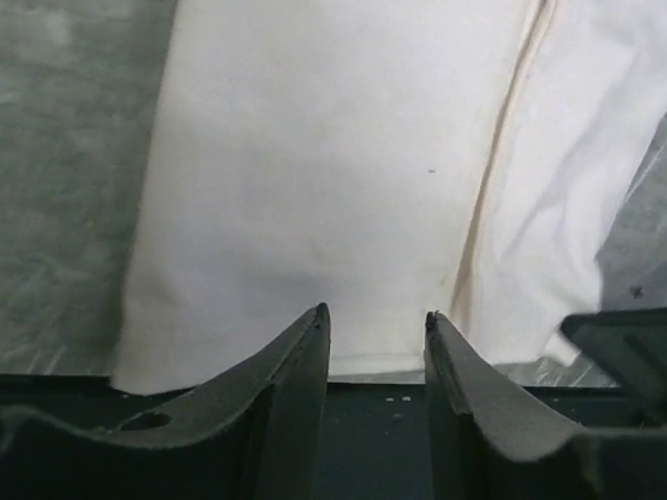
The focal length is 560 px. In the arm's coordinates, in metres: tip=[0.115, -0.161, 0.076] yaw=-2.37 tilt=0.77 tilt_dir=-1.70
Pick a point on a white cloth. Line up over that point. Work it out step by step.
White cloth: at (411, 104)
Spot straight below the gripper: (270, 242)
Error right in the picture: about 0.060 m
Error up in the picture: about 0.043 m
Picture right, in the arm's axes = (cos(yaw), sin(yaw)) = (cos(-2.37), sin(-2.37)) = (-0.717, -0.697)
Picture up, in the arm's axes = (-sin(yaw), cos(yaw)) = (0.697, -0.717)
Move = error right * picture right + error up * picture up = 0.060 * (-0.717, -0.697) + 0.043 * (0.697, -0.717) = (-0.013, -0.073) m
Goal = tip + move = (0.115, -0.161) + (-0.013, -0.073) = (0.102, -0.234) m
Length of the move = sqrt((-0.013)^2 + (-0.073)^2) = 0.074 m
Lined up before moving (within 0.02 m)? 0.074 >= 0.02, so no
